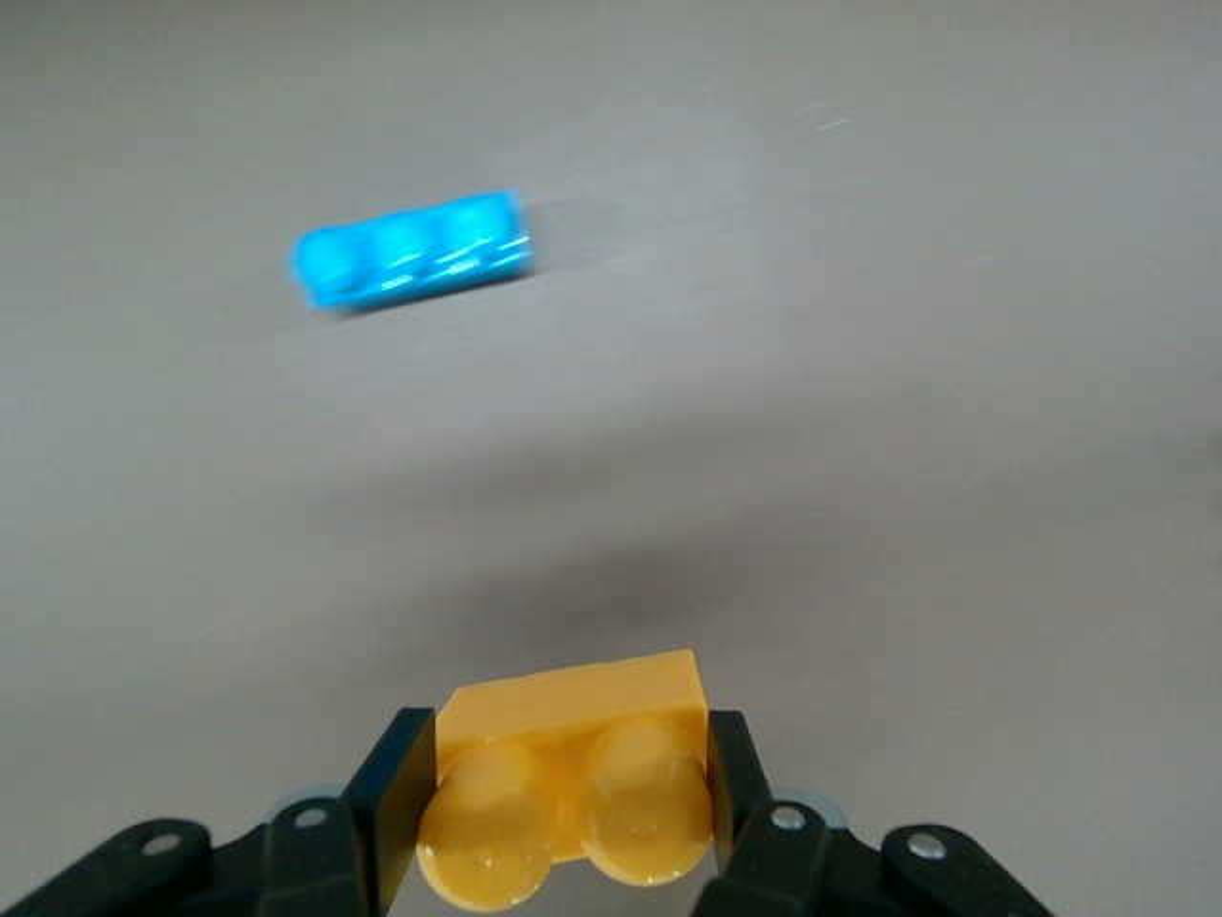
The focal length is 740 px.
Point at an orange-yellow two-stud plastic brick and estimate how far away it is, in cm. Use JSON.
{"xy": [579, 763], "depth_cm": 15.2}
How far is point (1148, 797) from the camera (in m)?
0.423
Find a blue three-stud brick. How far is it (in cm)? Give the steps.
Pixel: (464, 243)
Endpoints: (299, 278), (525, 230)
Size in pixels = sqrt((525 - 299)^2 + (278 - 230)^2) = 231 px
Real size ≈ 9.8 cm
Distance from the camera = focal length * real size / size in pixels = 740 * 9.8 / 231 = 31.4 cm
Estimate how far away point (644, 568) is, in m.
0.389
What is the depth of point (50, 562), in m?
0.372
